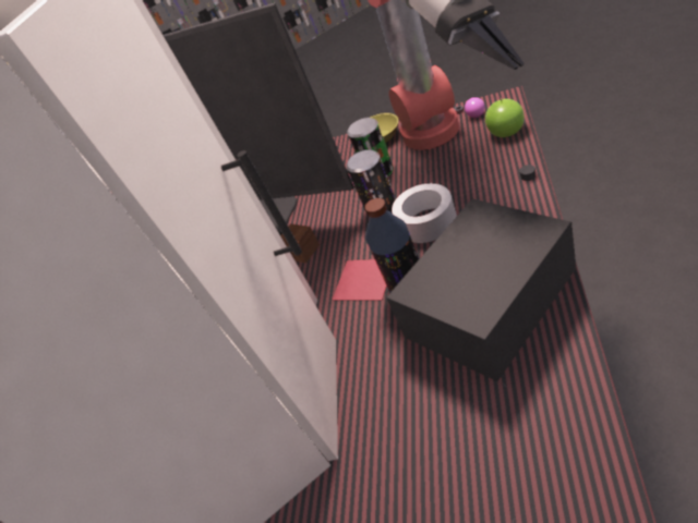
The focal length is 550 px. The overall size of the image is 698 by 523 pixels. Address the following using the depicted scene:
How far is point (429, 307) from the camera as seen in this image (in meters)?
0.751

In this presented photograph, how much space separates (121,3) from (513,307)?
0.561m

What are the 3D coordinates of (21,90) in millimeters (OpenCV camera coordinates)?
(-223, -116, 372)

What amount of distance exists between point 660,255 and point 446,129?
110.3cm

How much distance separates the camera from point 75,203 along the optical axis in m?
0.422

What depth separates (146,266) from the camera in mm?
476

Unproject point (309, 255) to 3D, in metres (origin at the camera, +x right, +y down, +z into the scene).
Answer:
(-0.078, -0.012, 1.070)

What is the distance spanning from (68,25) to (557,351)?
0.671 metres

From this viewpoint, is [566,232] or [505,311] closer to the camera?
[505,311]

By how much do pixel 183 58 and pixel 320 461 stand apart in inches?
27.31

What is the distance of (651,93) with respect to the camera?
2.458 meters

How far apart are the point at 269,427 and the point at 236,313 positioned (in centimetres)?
16.8

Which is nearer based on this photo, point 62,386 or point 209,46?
point 62,386

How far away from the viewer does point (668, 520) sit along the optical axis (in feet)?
4.291

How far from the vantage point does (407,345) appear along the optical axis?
842 millimetres

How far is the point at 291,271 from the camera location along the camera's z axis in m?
0.776

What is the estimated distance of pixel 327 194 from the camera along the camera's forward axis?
121.0 cm

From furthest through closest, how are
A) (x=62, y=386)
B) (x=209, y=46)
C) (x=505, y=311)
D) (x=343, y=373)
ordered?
(x=209, y=46) → (x=343, y=373) → (x=505, y=311) → (x=62, y=386)

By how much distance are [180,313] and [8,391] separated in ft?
0.497

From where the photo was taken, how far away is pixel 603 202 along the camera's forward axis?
2.096m

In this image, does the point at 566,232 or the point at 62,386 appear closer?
the point at 62,386

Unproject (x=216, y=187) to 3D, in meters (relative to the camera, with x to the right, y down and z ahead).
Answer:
(-0.146, -0.081, 0.604)

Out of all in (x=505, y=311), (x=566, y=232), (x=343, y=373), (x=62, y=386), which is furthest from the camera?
(x=343, y=373)
